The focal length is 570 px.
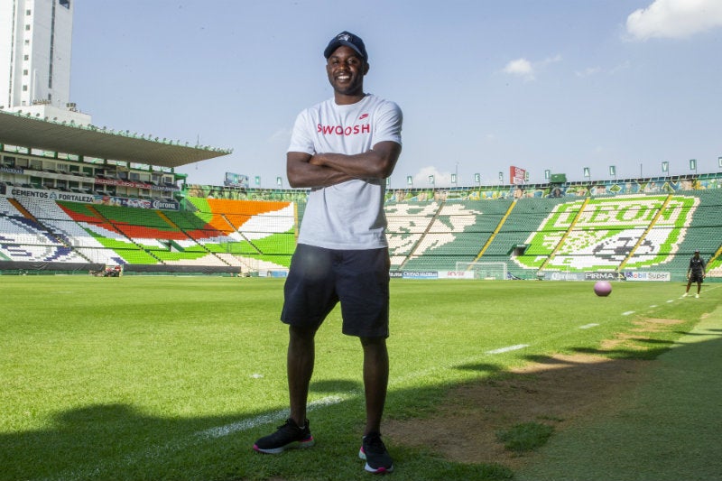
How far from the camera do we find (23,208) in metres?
55.4

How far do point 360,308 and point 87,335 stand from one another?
643 cm

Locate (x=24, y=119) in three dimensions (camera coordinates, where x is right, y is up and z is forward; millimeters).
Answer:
(-27987, 10068, 47250)

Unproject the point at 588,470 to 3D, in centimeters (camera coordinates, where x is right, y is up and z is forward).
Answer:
(117, -118, 290)

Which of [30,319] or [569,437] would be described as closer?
[569,437]

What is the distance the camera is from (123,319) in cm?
1083

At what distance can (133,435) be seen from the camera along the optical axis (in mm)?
3438

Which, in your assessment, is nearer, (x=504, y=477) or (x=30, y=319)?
(x=504, y=477)

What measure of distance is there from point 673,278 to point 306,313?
52259 mm

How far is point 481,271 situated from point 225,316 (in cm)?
4762

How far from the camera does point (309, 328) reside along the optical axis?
3.49m

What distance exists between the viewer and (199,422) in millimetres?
3748

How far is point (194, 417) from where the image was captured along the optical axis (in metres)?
3.89

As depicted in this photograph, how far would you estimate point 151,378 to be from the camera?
17.0 feet

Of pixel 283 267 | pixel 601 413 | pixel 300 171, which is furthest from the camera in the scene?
pixel 283 267

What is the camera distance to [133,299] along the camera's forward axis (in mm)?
17062

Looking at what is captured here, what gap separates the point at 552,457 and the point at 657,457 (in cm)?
56

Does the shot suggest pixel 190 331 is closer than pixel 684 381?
No

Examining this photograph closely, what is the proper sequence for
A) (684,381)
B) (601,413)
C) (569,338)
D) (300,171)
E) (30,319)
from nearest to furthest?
1. (300,171)
2. (601,413)
3. (684,381)
4. (569,338)
5. (30,319)

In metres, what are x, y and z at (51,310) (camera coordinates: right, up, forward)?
(-6.68, -1.52, 12.27)

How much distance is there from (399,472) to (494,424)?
45.2 inches

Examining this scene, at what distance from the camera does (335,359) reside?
20.9 feet

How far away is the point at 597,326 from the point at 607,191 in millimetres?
61435
